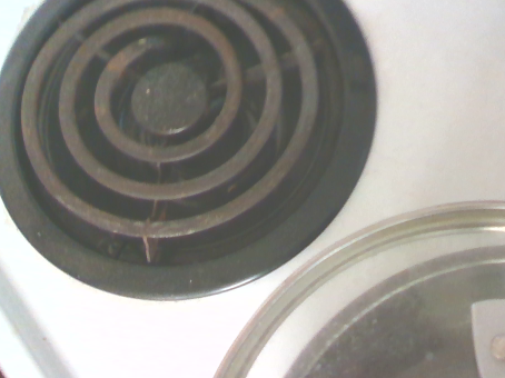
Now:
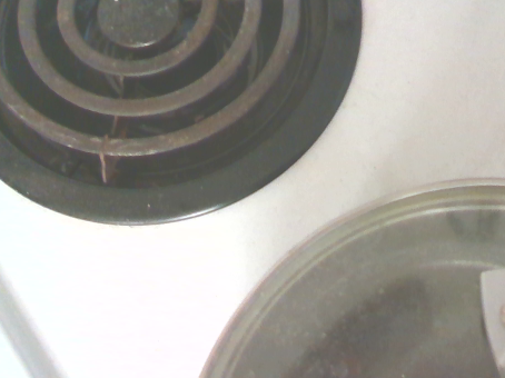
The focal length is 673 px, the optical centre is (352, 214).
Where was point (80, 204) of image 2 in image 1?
[127, 284]
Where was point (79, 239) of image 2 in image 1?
[128, 317]
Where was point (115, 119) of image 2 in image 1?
[154, 203]
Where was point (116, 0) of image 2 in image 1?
[148, 91]
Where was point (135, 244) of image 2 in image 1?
[179, 318]
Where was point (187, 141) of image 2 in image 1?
[222, 219]
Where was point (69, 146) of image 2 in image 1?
[114, 231]
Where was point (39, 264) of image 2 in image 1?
[93, 343]
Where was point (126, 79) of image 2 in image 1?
[162, 165]
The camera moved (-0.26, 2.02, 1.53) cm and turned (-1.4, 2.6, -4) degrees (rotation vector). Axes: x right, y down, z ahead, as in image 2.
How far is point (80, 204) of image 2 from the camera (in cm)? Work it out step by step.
Same point in image 1: (127, 284)
Lens distortion: small
Corrected for the turn = (127, 284) rotated by (1.4, -2.6, 4) degrees = (89, 251)
Disparity in y = 251 - 204 = 47 px
Pixels from centre = 251 - 214 = 37 px
Depth = (focal length · move down - pixels from centre · move ahead) / disparity = (673 · 2.02 - 37 · 1.53) / 47 = (1359.46 - 56.61) / 47 = 1302.85 / 47 = 27.7 cm
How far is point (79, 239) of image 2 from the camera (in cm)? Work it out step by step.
Same point in image 1: (128, 317)
Lens distortion: small
Corrected for the turn = (128, 317) rotated by (1.4, -2.6, 4) degrees = (88, 285)
Disparity in y = 285 - 239 = 46 px
Pixels from centre = 285 - 214 = 71 px
Depth = (focal length · move down - pixels from centre · move ahead) / disparity = (673 · 2.02 - 71 · 1.53) / 46 = (1359.46 - 108.63) / 46 = 1250.83 / 46 = 27.2 cm
